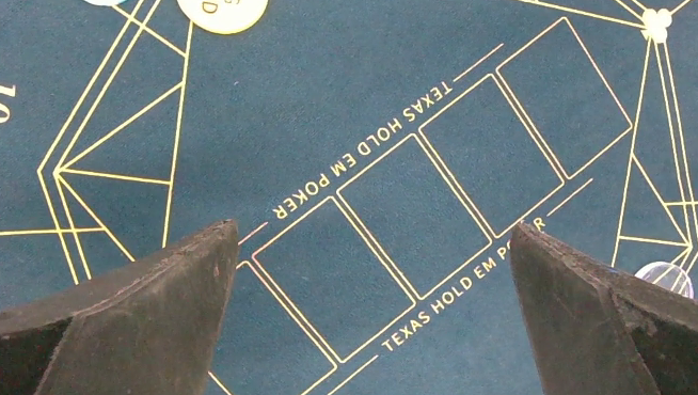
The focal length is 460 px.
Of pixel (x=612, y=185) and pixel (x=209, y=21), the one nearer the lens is pixel (x=209, y=21).
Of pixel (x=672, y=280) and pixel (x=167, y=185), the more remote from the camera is pixel (x=672, y=280).
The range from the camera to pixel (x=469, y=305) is 29.8 cm.
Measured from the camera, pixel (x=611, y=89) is 29.3 cm away.
